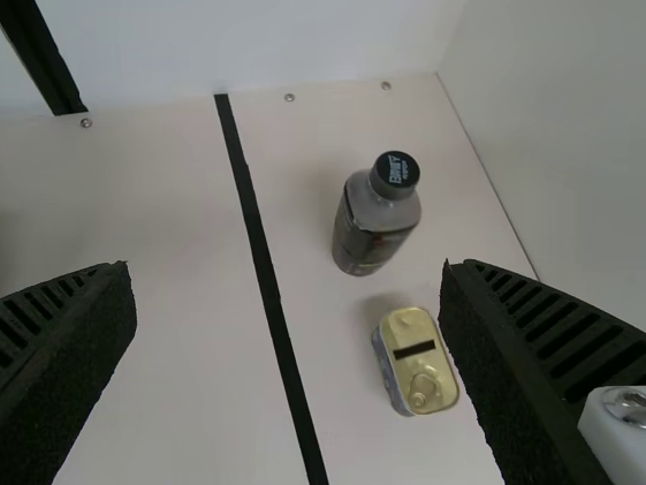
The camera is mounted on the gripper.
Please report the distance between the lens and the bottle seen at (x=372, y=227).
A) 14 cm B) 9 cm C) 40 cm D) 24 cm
C
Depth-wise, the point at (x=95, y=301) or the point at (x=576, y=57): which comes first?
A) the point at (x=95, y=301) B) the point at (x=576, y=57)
A
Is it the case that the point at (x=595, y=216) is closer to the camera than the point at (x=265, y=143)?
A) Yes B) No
A
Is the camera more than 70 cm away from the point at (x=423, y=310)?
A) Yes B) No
B
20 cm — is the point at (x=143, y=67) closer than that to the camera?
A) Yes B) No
B
